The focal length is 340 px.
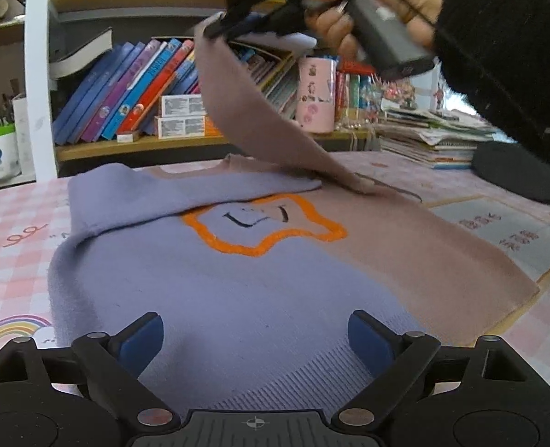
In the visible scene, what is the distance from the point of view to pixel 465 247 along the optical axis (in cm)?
29.0

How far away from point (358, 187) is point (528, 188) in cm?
40.1

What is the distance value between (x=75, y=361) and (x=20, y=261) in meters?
0.251

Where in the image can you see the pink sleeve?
(248,118)

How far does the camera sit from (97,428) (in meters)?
0.050

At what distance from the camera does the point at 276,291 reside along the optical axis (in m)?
0.226

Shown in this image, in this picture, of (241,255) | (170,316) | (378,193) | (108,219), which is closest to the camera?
(170,316)

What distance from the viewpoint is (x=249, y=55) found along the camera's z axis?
0.672m

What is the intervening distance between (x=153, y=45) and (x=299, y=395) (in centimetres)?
65.7

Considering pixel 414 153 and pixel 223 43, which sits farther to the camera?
pixel 414 153

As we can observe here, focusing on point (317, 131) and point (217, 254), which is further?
point (317, 131)

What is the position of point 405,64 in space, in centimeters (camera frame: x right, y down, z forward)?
(9.3, -11.3, 21.4)

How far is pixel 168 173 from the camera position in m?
0.528

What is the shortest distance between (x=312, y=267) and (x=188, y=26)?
632 millimetres

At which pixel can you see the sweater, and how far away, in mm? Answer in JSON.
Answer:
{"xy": [238, 284], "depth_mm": 235}

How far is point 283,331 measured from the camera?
18.9cm

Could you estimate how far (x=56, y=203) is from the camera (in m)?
0.397

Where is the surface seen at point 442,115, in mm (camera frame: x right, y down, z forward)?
(410, -263, 739)

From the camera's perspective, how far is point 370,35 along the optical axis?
0.222 meters

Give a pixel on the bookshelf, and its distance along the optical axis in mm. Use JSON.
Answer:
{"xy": [146, 145], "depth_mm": 582}
